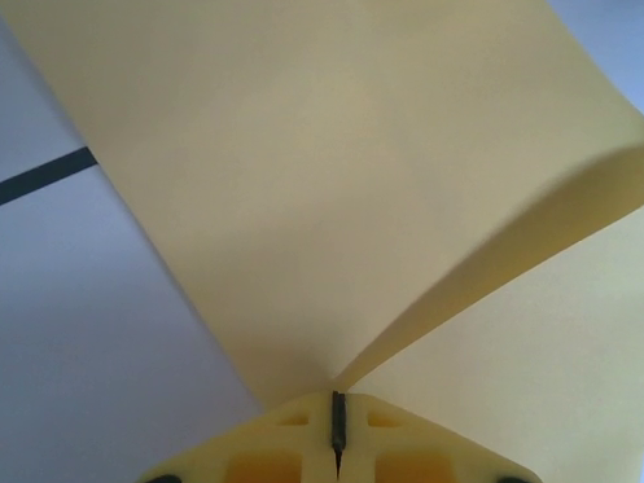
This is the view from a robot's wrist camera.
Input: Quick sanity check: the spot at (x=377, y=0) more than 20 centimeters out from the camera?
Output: Nope
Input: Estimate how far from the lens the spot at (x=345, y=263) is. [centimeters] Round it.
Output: About 10 centimeters
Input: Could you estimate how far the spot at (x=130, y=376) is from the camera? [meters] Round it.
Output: About 0.09 meters
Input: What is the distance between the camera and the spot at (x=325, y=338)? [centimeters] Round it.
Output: About 10 centimeters
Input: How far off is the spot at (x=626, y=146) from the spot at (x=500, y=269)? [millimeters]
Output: About 41 millimeters
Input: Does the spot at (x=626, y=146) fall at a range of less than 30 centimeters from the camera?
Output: Yep
